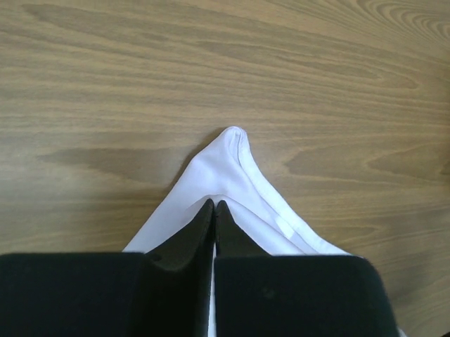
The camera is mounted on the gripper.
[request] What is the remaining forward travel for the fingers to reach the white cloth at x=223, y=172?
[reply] 5.9 centimetres
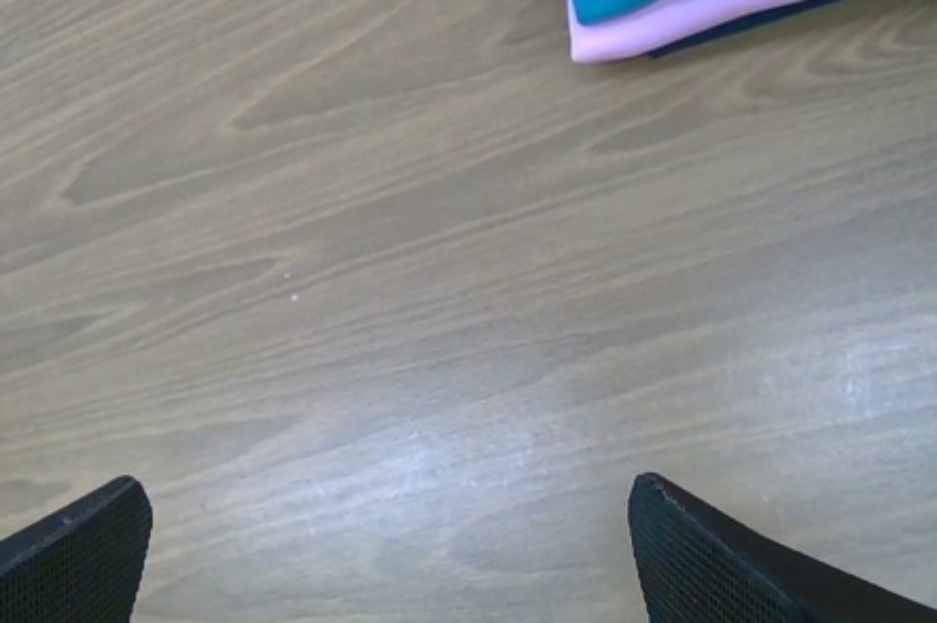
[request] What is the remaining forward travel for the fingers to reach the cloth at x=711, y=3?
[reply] 19.4 centimetres
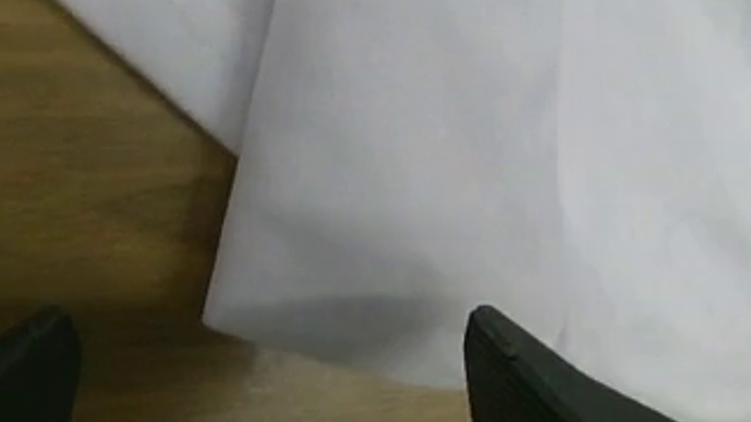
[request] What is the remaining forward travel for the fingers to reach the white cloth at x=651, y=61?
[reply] 6.9 centimetres
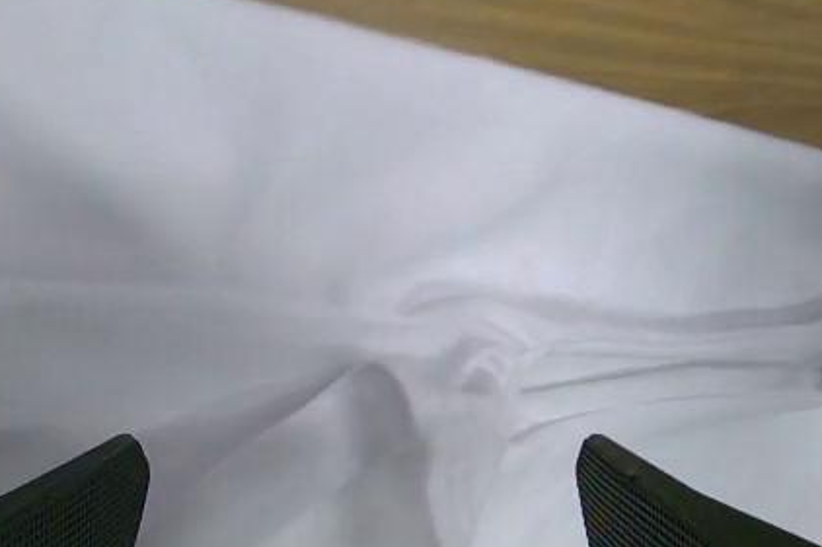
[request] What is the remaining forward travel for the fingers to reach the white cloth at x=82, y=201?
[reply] 4.8 centimetres
